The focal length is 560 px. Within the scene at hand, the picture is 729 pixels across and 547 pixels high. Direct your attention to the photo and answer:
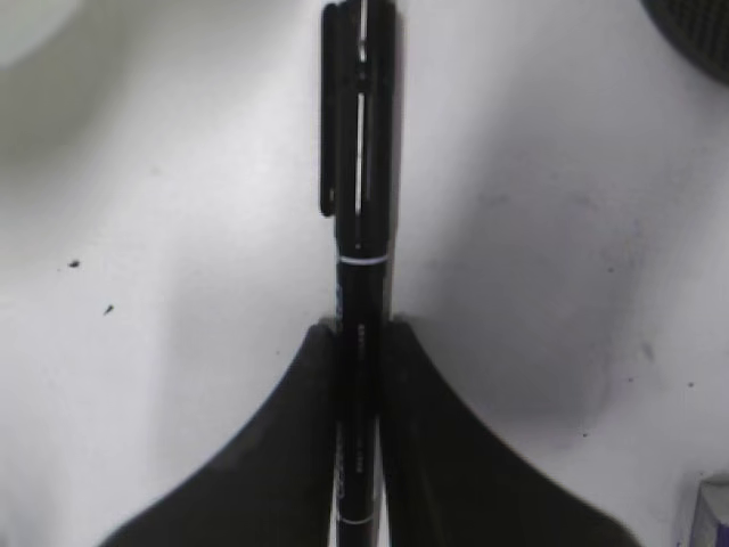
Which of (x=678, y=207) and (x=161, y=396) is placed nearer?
(x=678, y=207)

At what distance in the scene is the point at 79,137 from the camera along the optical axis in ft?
0.371

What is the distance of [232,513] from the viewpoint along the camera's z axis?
0.060 m

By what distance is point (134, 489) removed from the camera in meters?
0.140

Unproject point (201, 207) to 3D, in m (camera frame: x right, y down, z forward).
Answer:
(-0.034, -0.009, 0.115)

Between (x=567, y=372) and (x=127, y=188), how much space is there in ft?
0.327

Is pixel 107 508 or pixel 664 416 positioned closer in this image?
pixel 664 416

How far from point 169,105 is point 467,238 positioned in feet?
0.211

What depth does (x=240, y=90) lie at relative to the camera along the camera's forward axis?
0.107 meters

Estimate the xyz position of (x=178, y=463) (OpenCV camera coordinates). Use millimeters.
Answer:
(-45, 51, 136)

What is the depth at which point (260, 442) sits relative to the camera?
2.98 inches

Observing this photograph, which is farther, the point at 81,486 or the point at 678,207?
the point at 81,486

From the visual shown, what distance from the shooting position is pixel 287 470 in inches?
2.72

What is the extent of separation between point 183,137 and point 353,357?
56mm

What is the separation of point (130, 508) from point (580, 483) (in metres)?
0.110

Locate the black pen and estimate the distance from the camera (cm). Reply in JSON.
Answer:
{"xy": [359, 205], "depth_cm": 10.7}

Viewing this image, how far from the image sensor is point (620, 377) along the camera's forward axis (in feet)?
0.384

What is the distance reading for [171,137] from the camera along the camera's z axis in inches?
4.39
